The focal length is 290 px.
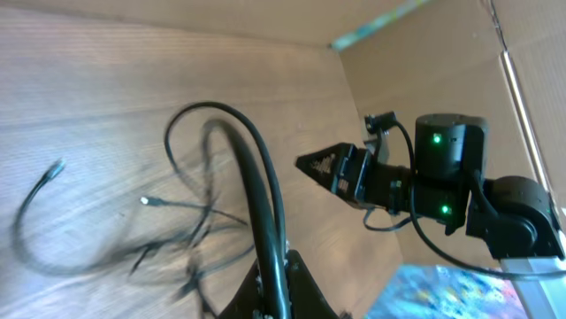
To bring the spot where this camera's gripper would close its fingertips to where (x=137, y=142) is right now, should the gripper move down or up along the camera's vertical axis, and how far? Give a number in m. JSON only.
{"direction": "up", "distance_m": 0.063}

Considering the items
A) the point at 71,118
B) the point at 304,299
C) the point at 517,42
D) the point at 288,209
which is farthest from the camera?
the point at 517,42

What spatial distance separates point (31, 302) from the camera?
0.339 metres

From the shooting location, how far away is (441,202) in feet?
1.064

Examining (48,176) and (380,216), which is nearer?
(48,176)

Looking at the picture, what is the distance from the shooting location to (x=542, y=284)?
29.3 centimetres

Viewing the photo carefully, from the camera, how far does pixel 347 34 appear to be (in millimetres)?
938

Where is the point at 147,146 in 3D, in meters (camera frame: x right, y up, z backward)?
(-0.228, 0.023, -0.477)

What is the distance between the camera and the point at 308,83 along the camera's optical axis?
85.5 cm

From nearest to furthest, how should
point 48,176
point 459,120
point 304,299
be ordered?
point 304,299, point 459,120, point 48,176

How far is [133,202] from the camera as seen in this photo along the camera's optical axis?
443 millimetres

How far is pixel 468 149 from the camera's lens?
0.299 m

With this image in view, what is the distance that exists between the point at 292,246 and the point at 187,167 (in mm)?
305

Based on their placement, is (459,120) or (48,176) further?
(48,176)

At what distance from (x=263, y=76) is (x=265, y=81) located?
0.041ft

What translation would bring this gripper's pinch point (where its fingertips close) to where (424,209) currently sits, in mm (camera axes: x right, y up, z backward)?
(166, -24, -239)

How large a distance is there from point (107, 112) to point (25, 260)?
22.2cm

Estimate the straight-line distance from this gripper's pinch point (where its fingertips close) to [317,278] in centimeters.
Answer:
66.5

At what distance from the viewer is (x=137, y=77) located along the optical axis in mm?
491

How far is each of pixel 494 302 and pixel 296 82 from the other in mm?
931

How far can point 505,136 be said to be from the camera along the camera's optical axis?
785 mm

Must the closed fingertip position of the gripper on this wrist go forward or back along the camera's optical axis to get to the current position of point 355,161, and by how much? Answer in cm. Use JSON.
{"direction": "forward", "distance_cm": 27.1}

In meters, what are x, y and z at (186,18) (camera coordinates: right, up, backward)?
(-0.189, 0.274, -0.551)

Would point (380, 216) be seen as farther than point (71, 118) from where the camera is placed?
Yes

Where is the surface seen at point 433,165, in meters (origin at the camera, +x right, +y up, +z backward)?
(0.165, -0.005, -0.316)

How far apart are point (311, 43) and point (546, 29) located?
1.954ft

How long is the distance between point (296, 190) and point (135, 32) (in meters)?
0.472
